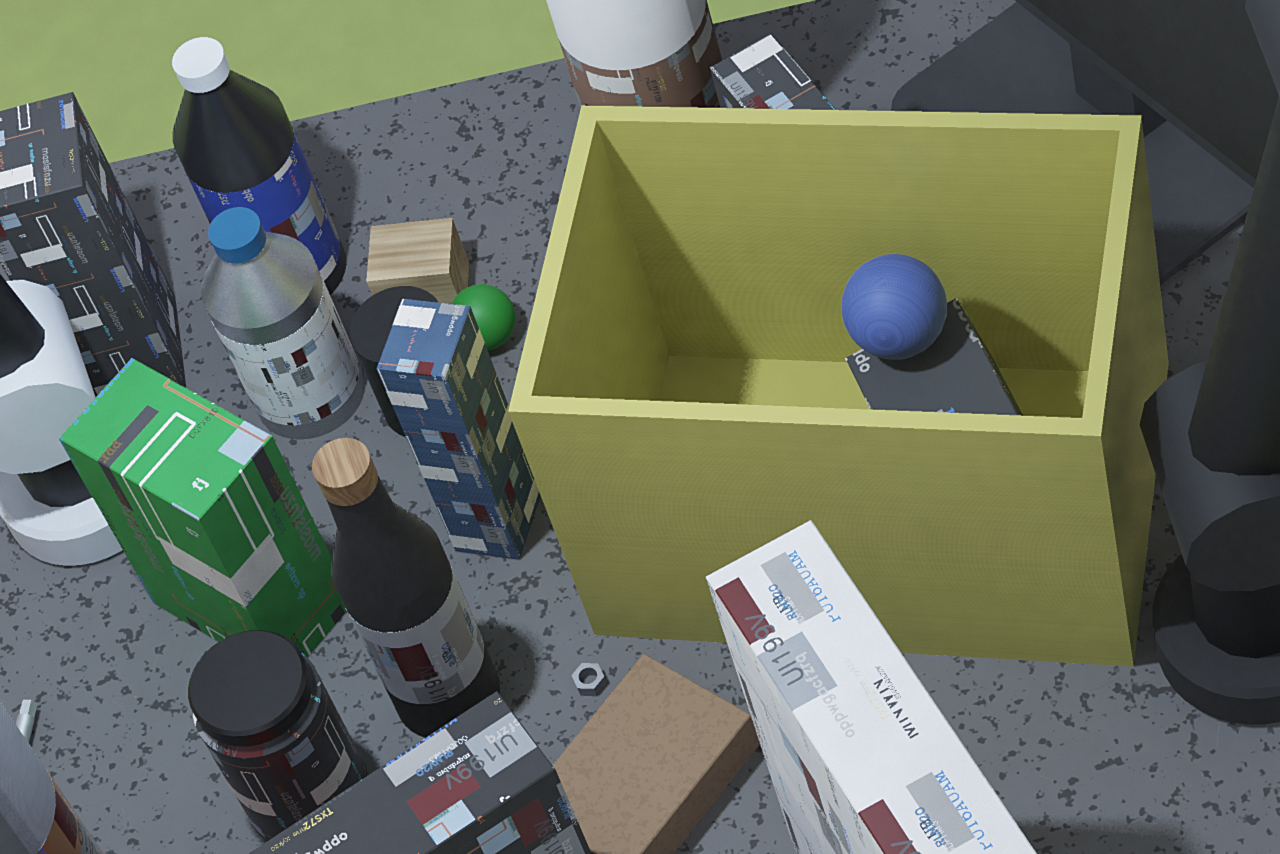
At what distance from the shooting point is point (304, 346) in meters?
1.968

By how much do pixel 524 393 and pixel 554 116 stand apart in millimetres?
434

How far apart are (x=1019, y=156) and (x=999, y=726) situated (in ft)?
0.997

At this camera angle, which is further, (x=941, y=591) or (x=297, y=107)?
(x=297, y=107)

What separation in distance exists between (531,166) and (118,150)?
1.307m

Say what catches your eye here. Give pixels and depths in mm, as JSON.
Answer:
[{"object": "ball", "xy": [894, 306], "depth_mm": 1816}]

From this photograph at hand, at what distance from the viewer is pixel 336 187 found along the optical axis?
214.0 centimetres

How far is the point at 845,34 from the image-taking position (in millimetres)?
2132

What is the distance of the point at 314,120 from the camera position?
2.176 m

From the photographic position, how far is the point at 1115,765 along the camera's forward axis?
180.8 centimetres

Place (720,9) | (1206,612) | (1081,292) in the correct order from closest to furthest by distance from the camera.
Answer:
(1206,612), (1081,292), (720,9)

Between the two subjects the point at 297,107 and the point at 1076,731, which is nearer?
the point at 1076,731

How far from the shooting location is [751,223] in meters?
1.890

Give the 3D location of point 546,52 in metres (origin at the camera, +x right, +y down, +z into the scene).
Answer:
(-0.090, -0.361, 3.312)

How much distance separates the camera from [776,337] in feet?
6.488

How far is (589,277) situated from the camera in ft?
6.031

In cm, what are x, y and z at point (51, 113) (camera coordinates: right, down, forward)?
(-33.4, -17.8, 194.8)

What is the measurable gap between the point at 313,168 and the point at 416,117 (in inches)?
2.85
